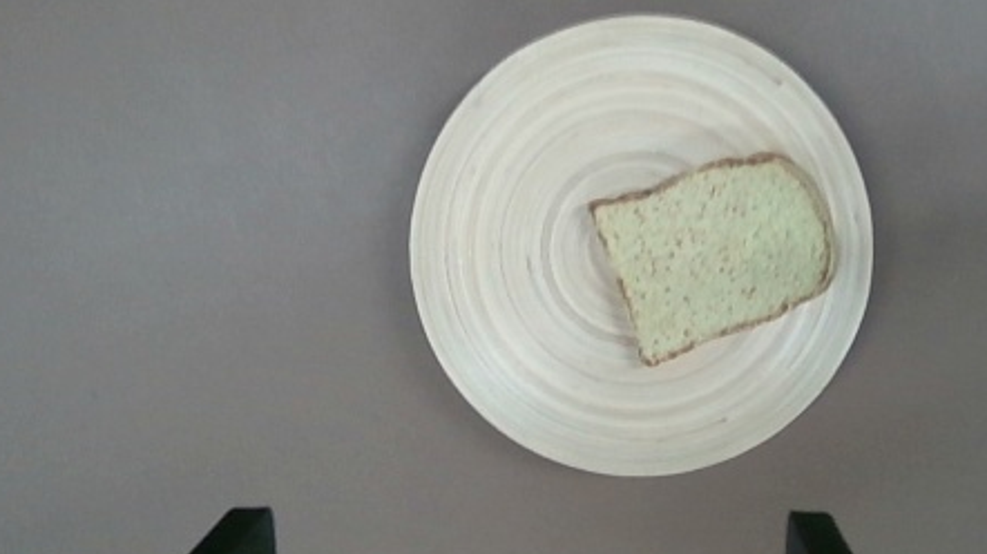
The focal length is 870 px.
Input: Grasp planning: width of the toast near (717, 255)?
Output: about 14.3 centimetres
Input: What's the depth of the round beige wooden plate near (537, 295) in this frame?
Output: about 59.8 centimetres
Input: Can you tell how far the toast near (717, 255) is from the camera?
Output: about 57.3 centimetres
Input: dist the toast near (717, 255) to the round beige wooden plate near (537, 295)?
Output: about 12.6 centimetres
